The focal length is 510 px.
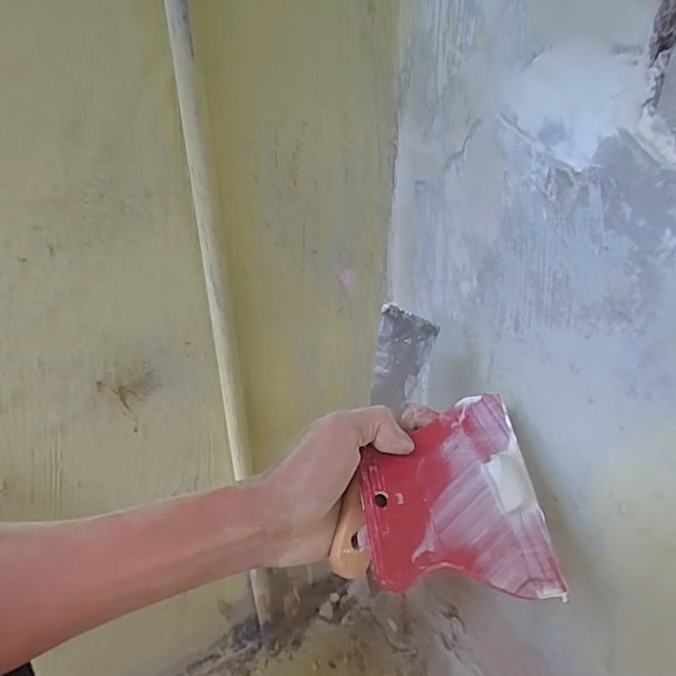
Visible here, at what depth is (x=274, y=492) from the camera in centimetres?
28.8

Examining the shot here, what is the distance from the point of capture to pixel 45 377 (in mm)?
358

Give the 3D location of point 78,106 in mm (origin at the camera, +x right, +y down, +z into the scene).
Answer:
(-153, -137, 301)

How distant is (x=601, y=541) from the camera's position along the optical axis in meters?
0.34

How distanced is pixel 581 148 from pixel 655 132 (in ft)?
0.12

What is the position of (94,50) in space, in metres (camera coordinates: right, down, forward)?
(-0.138, -0.164, 0.290)

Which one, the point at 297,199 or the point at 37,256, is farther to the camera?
the point at 297,199

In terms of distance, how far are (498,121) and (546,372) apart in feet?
0.54

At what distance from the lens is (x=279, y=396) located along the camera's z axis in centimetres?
46.3

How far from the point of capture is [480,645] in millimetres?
527

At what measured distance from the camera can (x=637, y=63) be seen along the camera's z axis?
0.24 m

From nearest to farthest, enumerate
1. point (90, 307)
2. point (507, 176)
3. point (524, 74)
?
point (524, 74), point (507, 176), point (90, 307)

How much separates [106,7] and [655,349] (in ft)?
1.17

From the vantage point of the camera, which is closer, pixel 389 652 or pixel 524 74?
pixel 524 74

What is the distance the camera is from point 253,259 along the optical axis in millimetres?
394

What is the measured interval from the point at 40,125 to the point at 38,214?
0.172 feet

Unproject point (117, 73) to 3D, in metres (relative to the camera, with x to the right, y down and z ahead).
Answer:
(-0.131, -0.157, 0.302)

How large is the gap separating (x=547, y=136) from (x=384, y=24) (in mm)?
155

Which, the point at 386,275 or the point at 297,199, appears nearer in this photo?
the point at 297,199

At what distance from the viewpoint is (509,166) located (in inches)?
12.43

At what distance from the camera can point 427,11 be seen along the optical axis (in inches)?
13.34

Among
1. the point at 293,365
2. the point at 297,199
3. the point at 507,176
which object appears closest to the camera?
the point at 507,176

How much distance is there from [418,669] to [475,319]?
1.417ft
